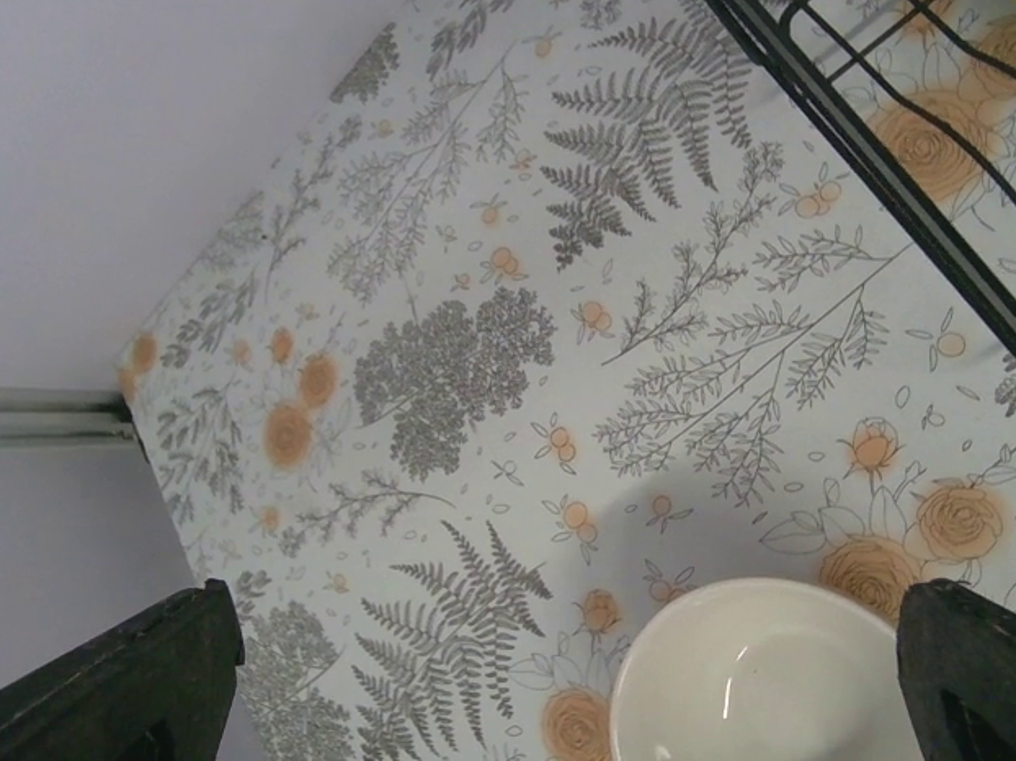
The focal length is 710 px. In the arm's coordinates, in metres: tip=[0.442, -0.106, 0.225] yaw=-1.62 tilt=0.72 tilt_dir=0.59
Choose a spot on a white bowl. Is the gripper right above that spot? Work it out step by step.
White bowl: pixel (762, 662)
Spot straight below the gripper: (813, 507)
Offset right in the picture ≈ -0.020 m
Offset up in the picture ≈ -0.060 m
Picture right, in the arm's axes = (cos(yaw), sin(yaw)) = (cos(-1.62), sin(-1.62)) = (-0.049, -0.999)
Picture up, in the arm's axes = (-sin(yaw), cos(yaw)) = (0.999, -0.049)
Move = offset right · picture right + offset up · picture up = -0.020 · (-0.049, -0.999) + (-0.060) · (0.999, -0.049) = (-0.059, 0.023) m
Goal = tip + move = (0.442, -0.106) + (-0.059, 0.023) = (0.383, -0.083) m
Distance to move = √((-0.059)² + 0.023²) = 0.063 m
Lined up (within 0.02 m)? 0.063 ≥ 0.02, so no
